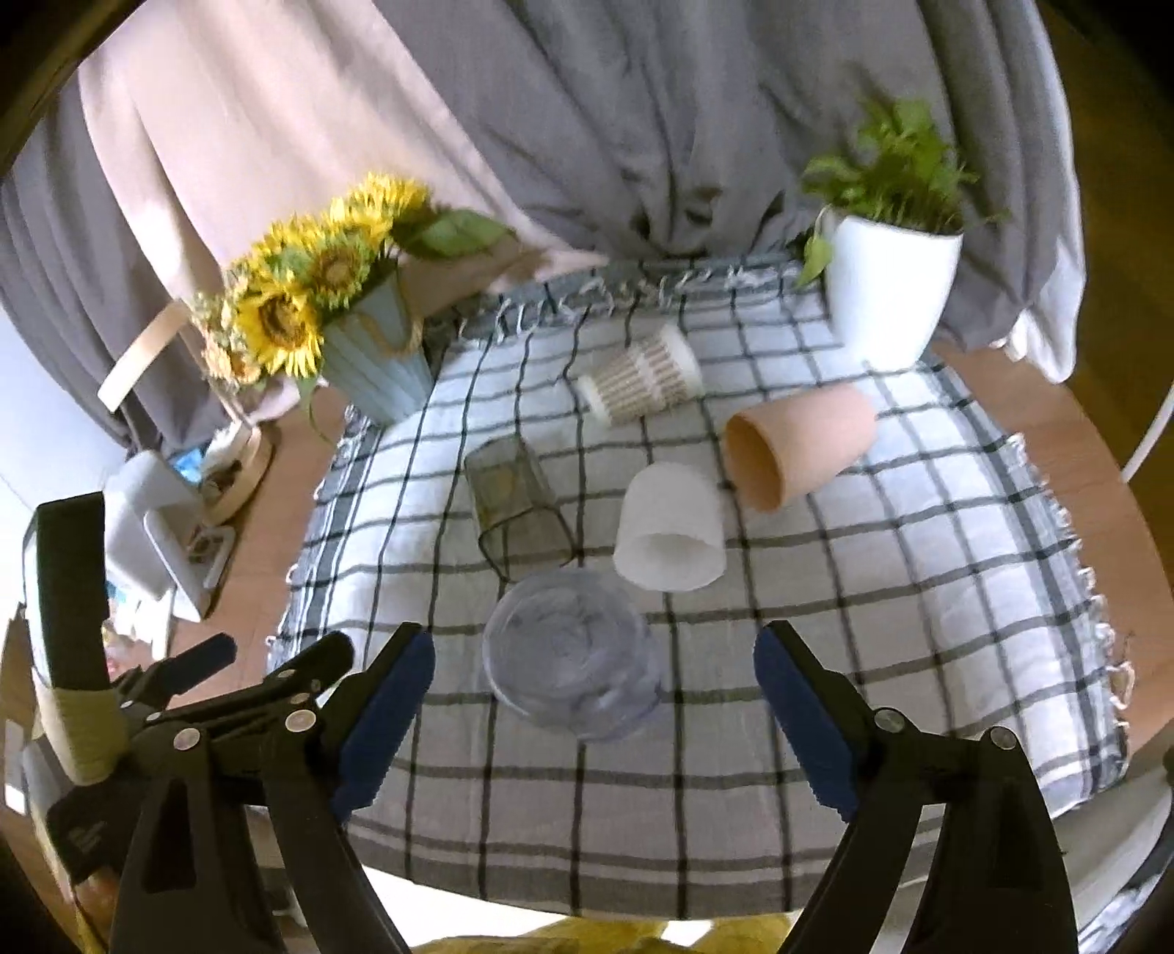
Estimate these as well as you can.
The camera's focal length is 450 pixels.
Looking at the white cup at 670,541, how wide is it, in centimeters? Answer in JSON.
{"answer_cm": 6.2}
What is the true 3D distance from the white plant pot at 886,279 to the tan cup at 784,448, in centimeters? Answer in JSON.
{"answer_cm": 20.8}
